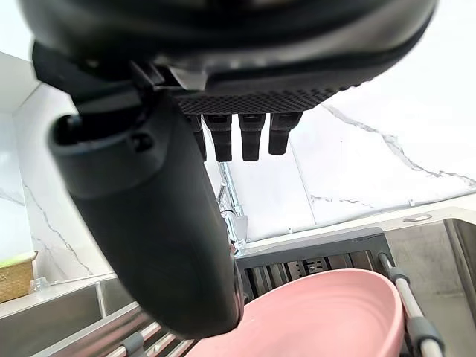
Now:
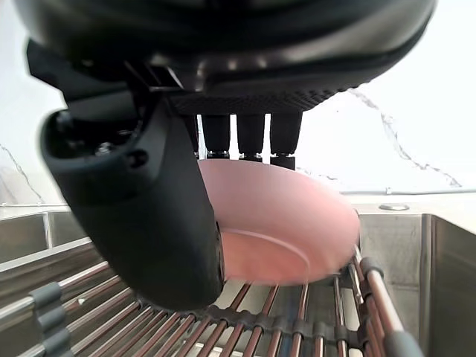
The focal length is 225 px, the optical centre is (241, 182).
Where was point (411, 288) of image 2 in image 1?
[457, 294]
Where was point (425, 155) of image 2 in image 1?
[438, 161]
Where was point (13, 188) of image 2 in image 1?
[63, 266]
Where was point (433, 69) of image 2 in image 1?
[418, 87]
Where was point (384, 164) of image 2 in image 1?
[399, 179]
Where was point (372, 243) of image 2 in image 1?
[406, 256]
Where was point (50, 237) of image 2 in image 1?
[103, 306]
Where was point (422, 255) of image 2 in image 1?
[456, 259]
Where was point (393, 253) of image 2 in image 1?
[428, 263]
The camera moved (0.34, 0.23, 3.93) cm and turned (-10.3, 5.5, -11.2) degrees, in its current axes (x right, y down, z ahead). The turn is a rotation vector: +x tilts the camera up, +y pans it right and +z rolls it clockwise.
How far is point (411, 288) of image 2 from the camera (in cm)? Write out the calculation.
Match in image 1: (457, 294)
Lens distortion: too large to triangulate
Estimated depth ≈ 22.6 cm
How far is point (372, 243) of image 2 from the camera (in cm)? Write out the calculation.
Match in image 1: (406, 256)
Lens distortion: small
Corrected for the turn = (406, 256) rotated by (10.3, -5.5, 11.2) degrees = (356, 236)
Disparity in x = 356 - 372 = -16 px
Pixels from centre = 356 - 241 = 115 px
Depth = (focal length * move right - pixels from centre * move ahead) / disparity = (225 * 0.34 - 115 * 3.93) / (-16) = (76.5 - 451.95) / (-16) = -375.45 / (-16) = 23.5 cm
